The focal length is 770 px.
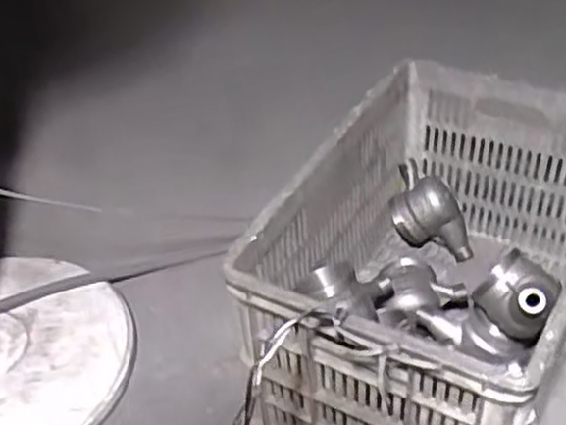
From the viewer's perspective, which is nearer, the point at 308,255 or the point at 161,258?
the point at 308,255

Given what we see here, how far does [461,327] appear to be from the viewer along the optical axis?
90.2 cm

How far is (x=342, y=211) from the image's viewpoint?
0.954m

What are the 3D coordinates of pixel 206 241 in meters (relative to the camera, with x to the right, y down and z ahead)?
(-0.111, 0.043, 1.112)

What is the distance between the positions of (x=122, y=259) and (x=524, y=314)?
0.562 meters

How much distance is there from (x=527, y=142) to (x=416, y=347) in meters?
0.439

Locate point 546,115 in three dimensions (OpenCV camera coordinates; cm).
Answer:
(32.6, -11.9, 96.4)

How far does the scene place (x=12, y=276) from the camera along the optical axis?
3.641 feet

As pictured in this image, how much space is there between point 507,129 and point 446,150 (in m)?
0.091

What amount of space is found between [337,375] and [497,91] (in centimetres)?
42.7

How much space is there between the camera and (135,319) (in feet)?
3.431

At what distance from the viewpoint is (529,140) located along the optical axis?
3.260ft

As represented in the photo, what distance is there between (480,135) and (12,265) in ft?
2.210

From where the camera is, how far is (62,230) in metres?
1.128

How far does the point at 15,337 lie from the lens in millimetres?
986

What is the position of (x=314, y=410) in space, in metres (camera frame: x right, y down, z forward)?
(0.034, 0.215, 0.827)

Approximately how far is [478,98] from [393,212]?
0.192 metres

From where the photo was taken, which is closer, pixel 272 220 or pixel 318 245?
pixel 272 220

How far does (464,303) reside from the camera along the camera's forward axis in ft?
3.142

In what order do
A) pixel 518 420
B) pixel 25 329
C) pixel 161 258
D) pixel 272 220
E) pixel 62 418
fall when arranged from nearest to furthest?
1. pixel 518 420
2. pixel 272 220
3. pixel 62 418
4. pixel 25 329
5. pixel 161 258

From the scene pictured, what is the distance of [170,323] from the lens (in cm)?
104.9

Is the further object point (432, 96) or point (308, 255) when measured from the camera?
point (432, 96)

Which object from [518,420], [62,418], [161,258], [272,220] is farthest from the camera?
[161,258]
